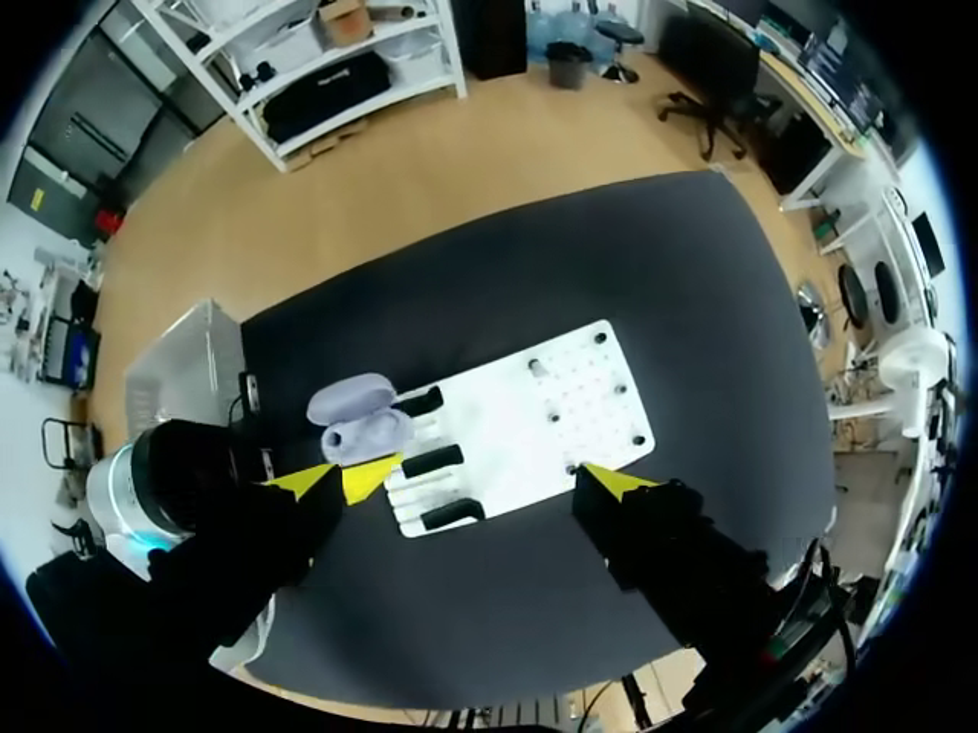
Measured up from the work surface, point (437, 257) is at 0.0 centimetres.
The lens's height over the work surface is 35.1 centimetres.
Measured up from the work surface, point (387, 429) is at 19.9 centimetres.
